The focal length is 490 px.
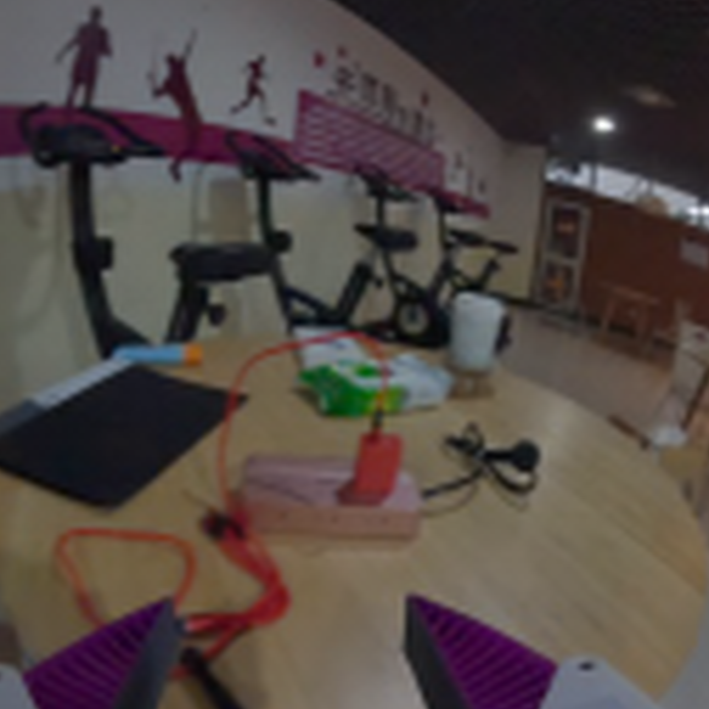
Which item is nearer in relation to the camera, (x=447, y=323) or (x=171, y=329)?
(x=171, y=329)

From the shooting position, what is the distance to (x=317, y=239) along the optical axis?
10.840 ft

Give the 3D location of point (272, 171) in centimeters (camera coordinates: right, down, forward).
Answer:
(-36.8, -89.4, 224.9)

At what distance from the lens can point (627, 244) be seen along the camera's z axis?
6.024 metres

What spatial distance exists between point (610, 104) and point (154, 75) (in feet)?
14.400

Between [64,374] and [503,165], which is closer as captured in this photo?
[64,374]

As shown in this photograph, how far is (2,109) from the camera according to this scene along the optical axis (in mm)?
1322

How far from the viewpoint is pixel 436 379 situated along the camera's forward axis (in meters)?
0.718

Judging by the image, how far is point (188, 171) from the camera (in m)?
2.240

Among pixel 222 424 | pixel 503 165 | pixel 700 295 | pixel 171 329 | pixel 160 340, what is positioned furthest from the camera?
pixel 503 165

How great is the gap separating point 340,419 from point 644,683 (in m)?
0.482

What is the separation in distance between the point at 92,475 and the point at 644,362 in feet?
19.884

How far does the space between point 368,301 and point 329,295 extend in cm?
61.8

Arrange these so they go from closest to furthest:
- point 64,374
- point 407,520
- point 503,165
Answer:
point 407,520 → point 64,374 → point 503,165

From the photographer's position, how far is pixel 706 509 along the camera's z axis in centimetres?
194.2

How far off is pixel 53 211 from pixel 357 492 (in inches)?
74.07

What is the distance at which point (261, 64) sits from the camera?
96.06 inches

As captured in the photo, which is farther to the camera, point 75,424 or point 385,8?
point 385,8

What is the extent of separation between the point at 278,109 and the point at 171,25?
0.919 m

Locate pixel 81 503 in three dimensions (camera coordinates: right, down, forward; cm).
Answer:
(-24.5, 13.0, 38.2)

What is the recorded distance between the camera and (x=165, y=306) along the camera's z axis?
2.339m

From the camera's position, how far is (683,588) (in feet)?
1.176

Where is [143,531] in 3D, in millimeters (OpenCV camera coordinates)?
(-174, 145, 363)
